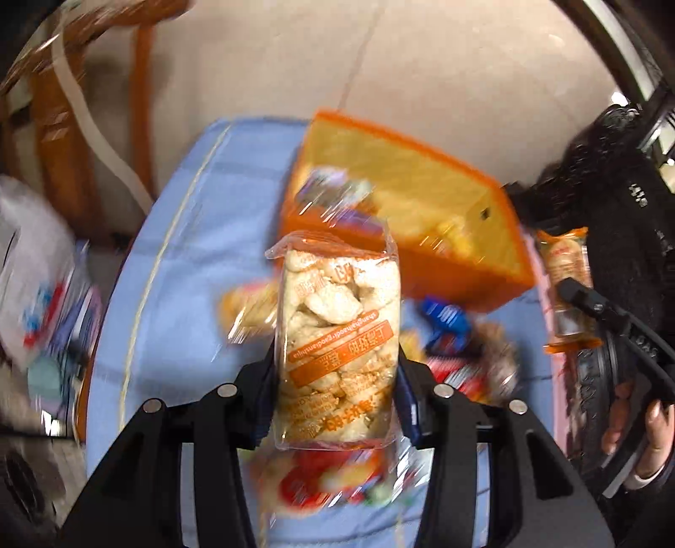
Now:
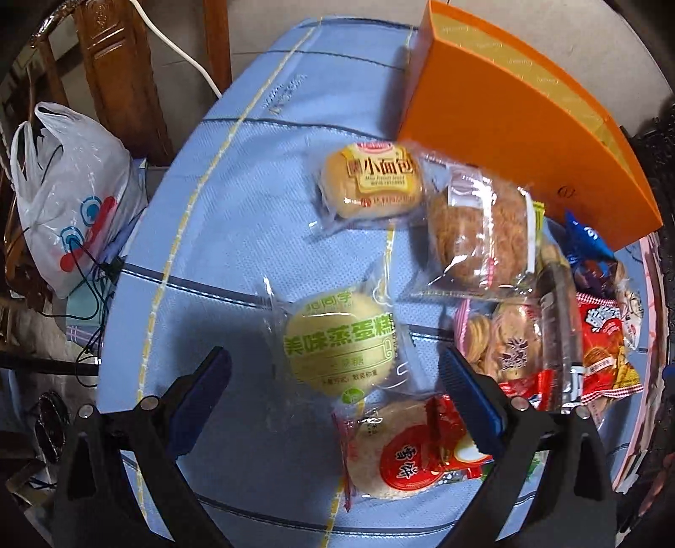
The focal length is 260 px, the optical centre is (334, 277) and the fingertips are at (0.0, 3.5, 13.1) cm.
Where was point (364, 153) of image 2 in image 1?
[246, 294]
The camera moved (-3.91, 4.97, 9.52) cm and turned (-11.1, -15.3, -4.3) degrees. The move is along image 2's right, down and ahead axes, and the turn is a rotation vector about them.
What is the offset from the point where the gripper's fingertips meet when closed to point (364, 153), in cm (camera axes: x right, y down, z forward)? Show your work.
Match in image 1: (246, 294)
Lens distortion: too large to triangulate
Depth ≈ 15.8 cm
Right of the camera ≈ 2.0 cm
Down from the camera ≈ -8.3 cm
From the fingertips = (right, down, depth) - fingertips = (2.0, -8.3, 15.8) - (0.0, 3.5, 13.1) = (2.0, -11.8, 2.7) cm
Is that point where the fingertips would close? no
